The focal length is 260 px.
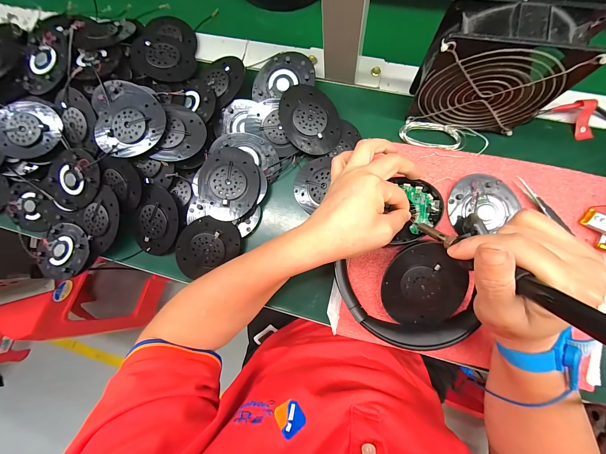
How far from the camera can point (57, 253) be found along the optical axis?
32.2 cm

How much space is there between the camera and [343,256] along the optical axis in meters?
0.222

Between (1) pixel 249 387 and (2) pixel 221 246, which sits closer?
(1) pixel 249 387

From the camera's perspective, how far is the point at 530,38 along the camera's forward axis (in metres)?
0.194

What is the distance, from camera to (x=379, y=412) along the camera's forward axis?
0.260m

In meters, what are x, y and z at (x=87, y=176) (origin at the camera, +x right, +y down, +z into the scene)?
(-0.268, -0.062, 0.317)

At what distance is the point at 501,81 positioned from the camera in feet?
0.760

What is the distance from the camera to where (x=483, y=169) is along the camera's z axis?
29.3 centimetres

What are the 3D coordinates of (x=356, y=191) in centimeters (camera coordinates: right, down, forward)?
(4.6, -3.0, 21.7)

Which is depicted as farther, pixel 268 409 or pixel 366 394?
pixel 366 394

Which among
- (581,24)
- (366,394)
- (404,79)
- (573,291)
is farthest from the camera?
(404,79)

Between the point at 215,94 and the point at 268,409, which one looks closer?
the point at 268,409

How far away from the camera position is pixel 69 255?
12.68 inches

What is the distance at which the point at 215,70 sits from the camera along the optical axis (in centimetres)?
33.4

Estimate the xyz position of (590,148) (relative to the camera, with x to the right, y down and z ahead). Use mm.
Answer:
(332, -90, 295)

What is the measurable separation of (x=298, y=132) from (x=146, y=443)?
313 mm

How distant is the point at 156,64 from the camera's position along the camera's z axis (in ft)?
1.081

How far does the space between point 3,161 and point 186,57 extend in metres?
0.265

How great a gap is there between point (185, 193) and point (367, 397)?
0.317 m

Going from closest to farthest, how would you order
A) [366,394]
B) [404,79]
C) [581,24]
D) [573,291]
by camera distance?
[573,291] → [581,24] → [366,394] → [404,79]

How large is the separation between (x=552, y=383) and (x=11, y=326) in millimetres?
1001

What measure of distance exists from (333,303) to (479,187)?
0.686 feet

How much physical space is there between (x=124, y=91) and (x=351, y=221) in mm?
312
